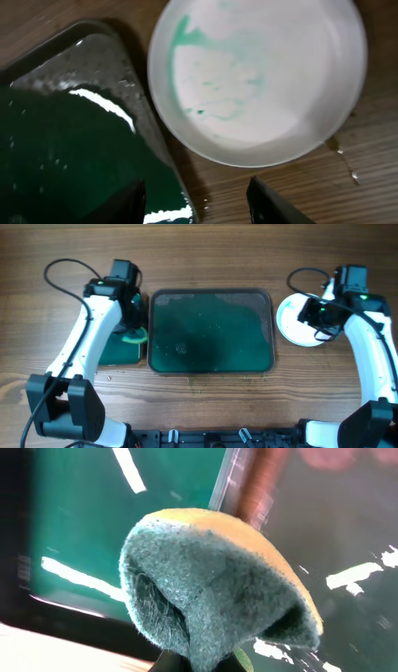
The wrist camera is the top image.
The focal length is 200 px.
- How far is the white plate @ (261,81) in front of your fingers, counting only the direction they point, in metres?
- 0.125 m ahead.
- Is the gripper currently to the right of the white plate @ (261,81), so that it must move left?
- no
